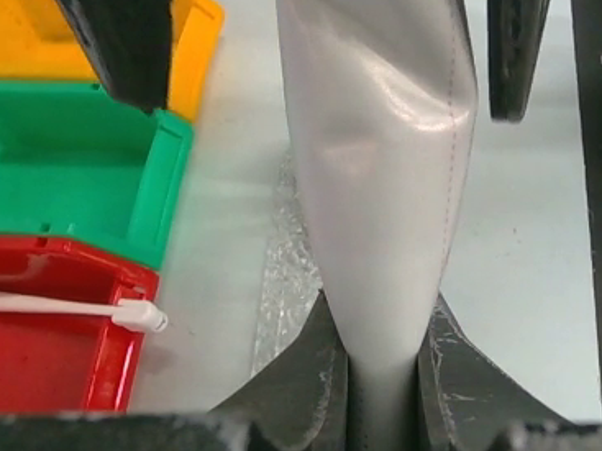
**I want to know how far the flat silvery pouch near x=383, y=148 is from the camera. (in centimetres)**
around 10 centimetres

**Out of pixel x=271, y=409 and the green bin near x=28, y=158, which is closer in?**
pixel x=271, y=409

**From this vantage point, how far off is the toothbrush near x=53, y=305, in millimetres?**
around 447 millimetres

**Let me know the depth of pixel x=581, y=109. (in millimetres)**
around 505 millimetres

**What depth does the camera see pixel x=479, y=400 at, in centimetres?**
around 8 centimetres

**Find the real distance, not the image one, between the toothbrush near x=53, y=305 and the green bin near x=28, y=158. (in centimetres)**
around 16 centimetres

